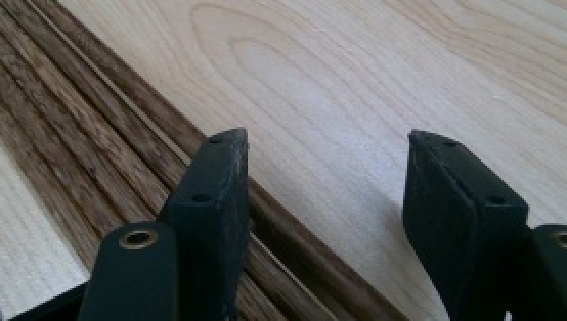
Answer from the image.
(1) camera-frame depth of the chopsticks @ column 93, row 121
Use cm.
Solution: 12.9 centimetres
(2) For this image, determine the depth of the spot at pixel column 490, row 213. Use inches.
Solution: 2.7 inches
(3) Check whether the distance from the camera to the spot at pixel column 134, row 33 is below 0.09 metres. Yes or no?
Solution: No
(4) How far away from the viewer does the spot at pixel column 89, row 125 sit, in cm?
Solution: 12.9 centimetres
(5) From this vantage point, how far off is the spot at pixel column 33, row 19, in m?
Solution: 0.152 metres
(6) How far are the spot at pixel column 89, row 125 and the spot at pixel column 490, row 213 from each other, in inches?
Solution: 4.3 inches
